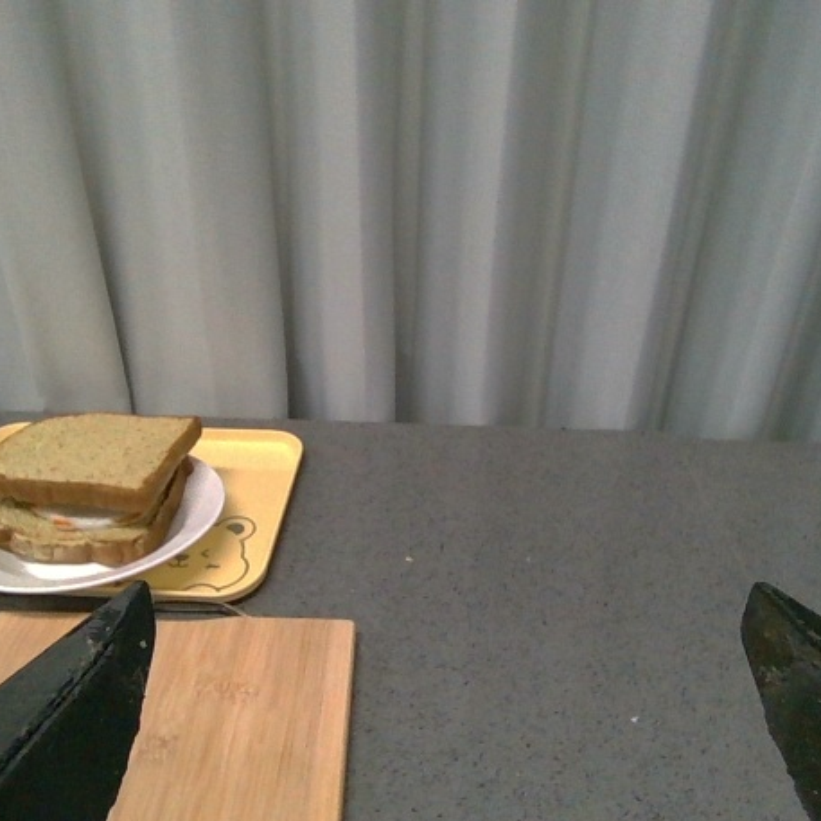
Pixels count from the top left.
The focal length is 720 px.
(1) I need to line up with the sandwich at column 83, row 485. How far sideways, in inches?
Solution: 8.2 inches to the left
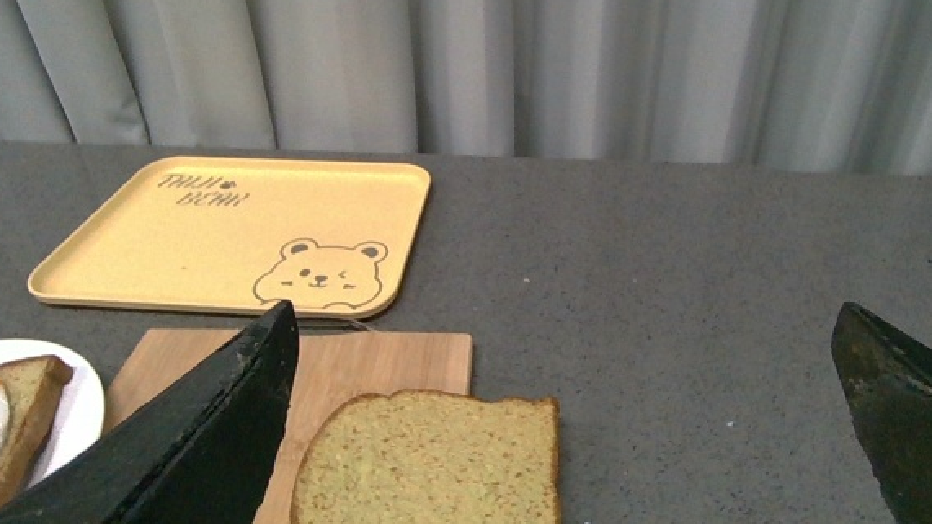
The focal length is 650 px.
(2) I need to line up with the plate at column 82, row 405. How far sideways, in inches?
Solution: 10.6 inches to the left
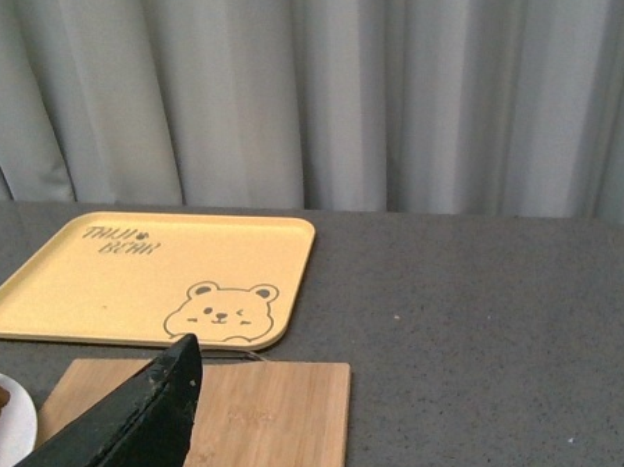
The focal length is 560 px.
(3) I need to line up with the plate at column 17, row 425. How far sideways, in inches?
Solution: 10.5 inches to the left
